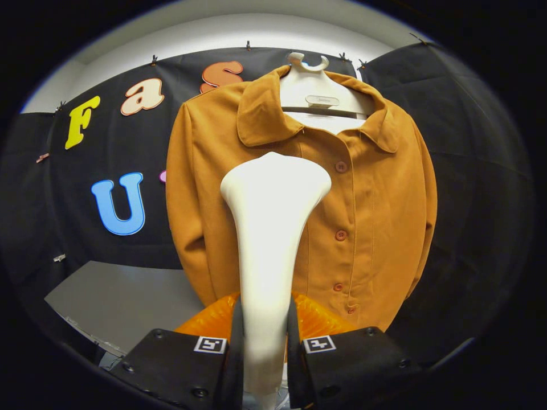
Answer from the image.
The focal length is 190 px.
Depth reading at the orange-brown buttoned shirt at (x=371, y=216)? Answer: Approximately 224 mm
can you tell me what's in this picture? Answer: a gripper is holding a smooth white object in front of an orange-brown shirt on a white hanger, with colourful letters on a black cloth behind.
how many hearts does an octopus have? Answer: three
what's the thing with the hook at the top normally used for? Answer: hanging up clothes
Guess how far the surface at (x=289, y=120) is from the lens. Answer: Approximately 200 mm
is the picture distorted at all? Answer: yes, wide fisheye look with dark corners
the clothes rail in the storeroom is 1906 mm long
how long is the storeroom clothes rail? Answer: the storeroom clothes rail is 1906 mm long.
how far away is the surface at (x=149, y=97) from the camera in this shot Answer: Approximately 572 mm
